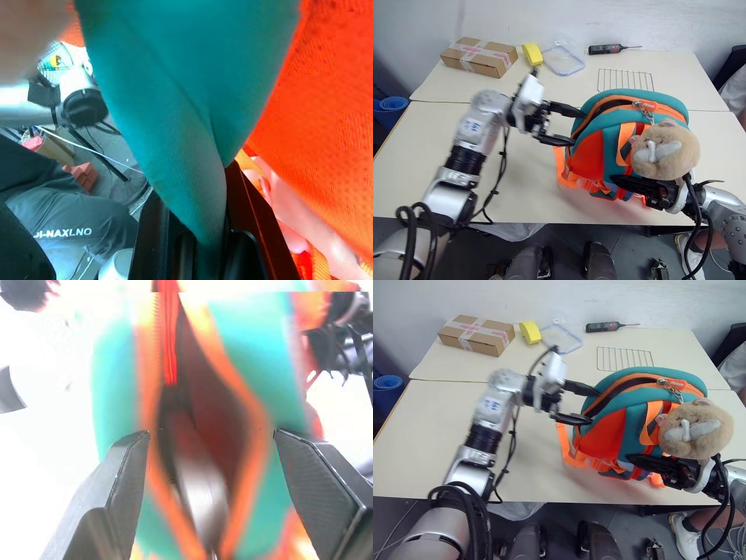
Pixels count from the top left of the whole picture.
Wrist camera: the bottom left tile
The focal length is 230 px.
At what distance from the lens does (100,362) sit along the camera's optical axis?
0.089 metres

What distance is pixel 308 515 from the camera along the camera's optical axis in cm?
7.8

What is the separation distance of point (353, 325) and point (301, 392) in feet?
0.976

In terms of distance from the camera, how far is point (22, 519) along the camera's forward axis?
0.306 metres

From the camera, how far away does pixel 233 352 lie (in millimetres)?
92

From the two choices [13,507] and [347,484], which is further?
[13,507]

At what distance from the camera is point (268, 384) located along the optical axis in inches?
3.64

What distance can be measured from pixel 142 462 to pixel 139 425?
0.065 ft

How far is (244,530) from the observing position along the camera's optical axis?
105 mm

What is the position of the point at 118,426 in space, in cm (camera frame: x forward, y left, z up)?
(10.0, 2.9, -0.3)

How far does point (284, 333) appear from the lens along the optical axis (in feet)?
0.289

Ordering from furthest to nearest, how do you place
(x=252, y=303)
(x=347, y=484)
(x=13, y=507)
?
1. (x=13, y=507)
2. (x=252, y=303)
3. (x=347, y=484)

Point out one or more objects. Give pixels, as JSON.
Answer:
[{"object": "white plastic box", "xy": [196, 496]}]

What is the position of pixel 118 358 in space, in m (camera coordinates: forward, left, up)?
(0.092, 0.027, 0.025)

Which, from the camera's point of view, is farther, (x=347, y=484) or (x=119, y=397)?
(x=119, y=397)

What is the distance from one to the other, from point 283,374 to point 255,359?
0.040ft

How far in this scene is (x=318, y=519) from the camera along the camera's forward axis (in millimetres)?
72

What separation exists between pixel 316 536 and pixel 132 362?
0.092m
